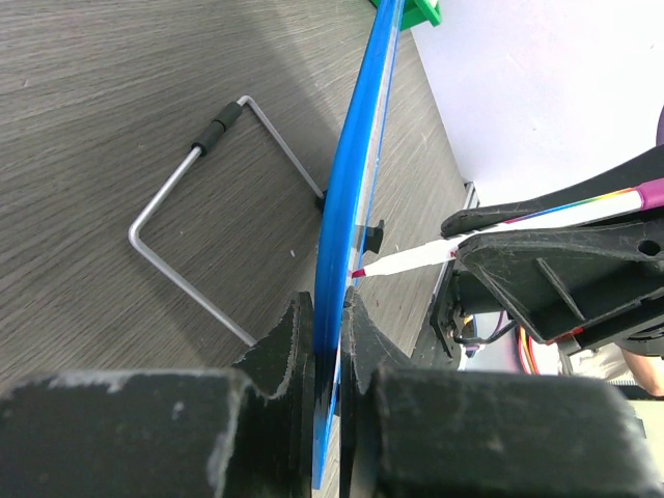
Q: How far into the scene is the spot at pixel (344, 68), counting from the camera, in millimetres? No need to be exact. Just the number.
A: 430
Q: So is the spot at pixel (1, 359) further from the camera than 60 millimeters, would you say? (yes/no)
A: yes
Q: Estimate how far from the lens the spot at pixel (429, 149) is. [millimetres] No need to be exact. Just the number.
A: 619
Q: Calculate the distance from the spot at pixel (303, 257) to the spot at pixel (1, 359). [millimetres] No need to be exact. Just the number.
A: 195
